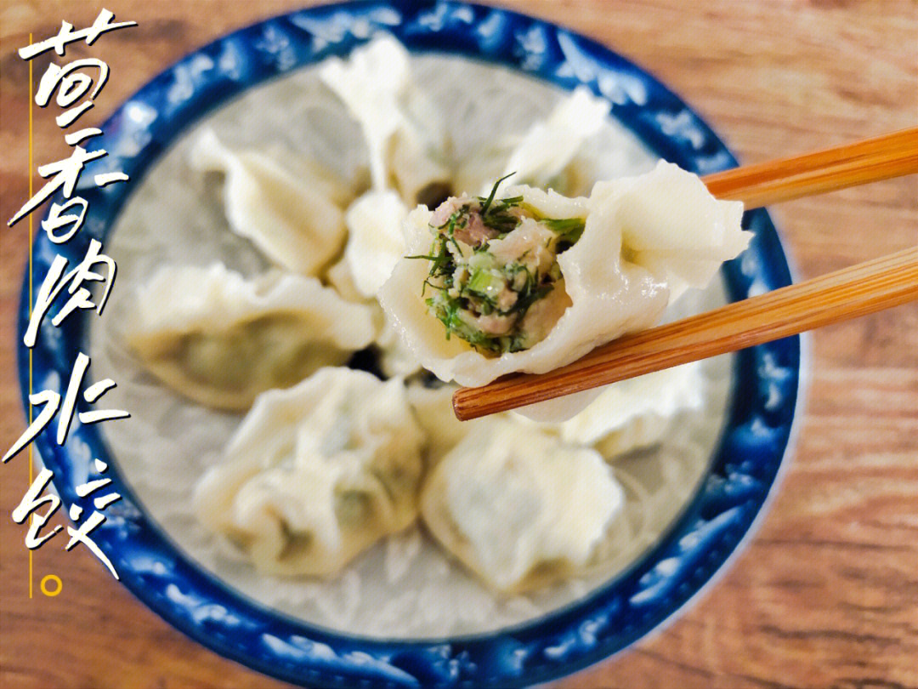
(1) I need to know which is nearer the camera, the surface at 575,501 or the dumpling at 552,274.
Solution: the dumpling at 552,274
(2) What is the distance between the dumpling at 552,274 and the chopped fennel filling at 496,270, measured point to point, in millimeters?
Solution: 12 mm
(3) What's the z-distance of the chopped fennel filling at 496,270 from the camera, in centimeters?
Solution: 15.6 cm
